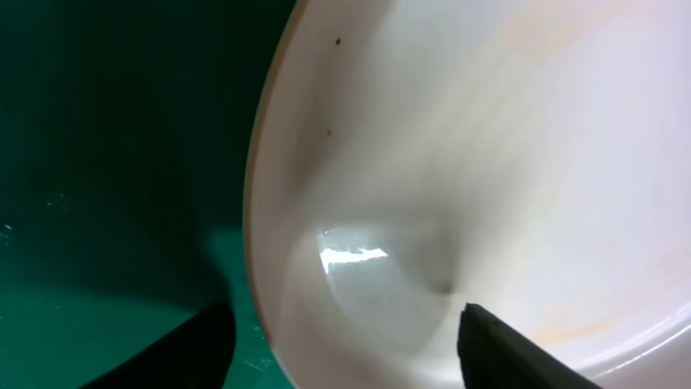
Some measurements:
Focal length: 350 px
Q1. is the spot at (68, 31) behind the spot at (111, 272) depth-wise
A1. No.

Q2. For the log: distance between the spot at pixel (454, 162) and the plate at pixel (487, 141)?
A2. I'd say 0.010 metres.

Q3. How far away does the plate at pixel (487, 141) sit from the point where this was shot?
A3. Close to 0.087 metres.

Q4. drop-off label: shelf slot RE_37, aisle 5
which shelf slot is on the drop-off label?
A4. slot RE_37

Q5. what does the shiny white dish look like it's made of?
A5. it looks like glazed ceramic, though it could be glossy plastic.

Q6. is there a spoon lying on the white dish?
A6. no, there's no spoon on it.

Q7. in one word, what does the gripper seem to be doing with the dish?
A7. reaching

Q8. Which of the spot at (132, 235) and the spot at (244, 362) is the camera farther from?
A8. I'd go with the spot at (244, 362).

